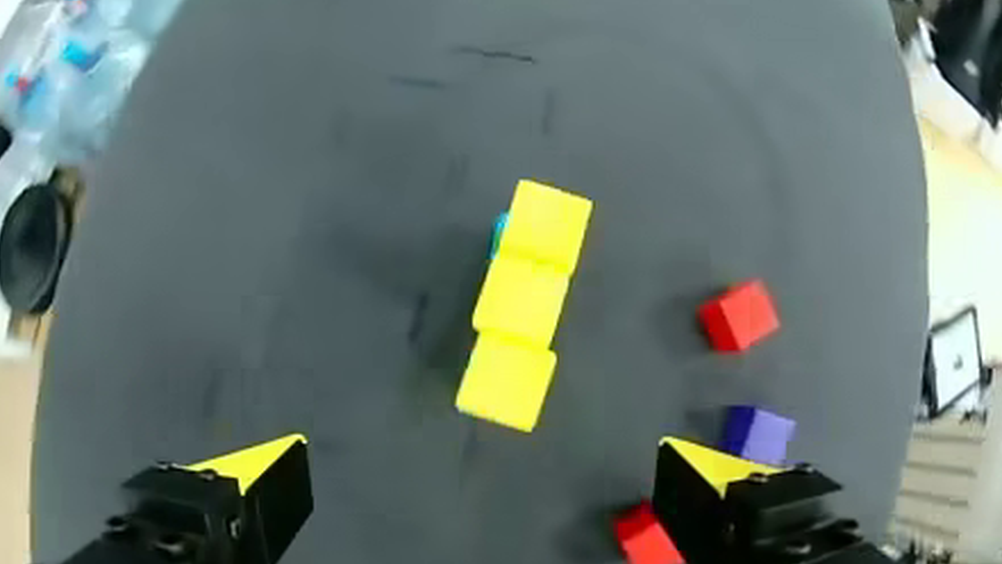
Edge to edge, the yellow plastic cube located at column 521, row 299 spans 3 cm.
In the depth comparison of the yellow plastic cube located at column 521, row 299 and the purple cube located at column 755, row 435, the closer one is the yellow plastic cube.
From the viewpoint of this photo, the red cube located at column 739, row 317 is 23 cm away.
